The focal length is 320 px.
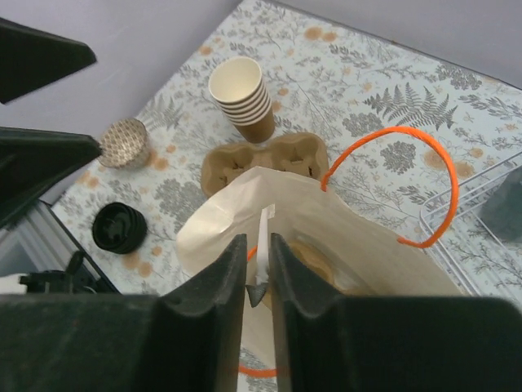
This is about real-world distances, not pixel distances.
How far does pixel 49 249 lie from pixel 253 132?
1.644ft

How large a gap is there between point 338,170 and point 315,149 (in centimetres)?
6.8

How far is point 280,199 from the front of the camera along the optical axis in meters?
0.343

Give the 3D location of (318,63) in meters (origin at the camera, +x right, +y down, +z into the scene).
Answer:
(0.119, -0.284, 0.666)

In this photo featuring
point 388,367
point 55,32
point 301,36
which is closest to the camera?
point 388,367

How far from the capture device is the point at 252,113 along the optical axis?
51.7 centimetres

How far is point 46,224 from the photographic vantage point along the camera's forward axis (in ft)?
2.304

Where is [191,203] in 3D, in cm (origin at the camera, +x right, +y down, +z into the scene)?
(-13.5, 0.8, 62.1)

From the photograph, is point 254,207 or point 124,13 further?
point 124,13

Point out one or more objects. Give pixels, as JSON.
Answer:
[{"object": "white straw", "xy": [262, 224]}]

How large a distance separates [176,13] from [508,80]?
68.8 centimetres

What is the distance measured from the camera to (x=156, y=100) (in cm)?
75.5

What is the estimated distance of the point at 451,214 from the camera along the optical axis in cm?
17.7

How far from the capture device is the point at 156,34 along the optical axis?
28.61 inches

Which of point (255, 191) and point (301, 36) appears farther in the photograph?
point (301, 36)

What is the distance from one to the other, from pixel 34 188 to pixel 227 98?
0.373 meters

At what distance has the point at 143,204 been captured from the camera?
0.651m

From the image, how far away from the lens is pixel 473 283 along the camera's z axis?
1.464ft
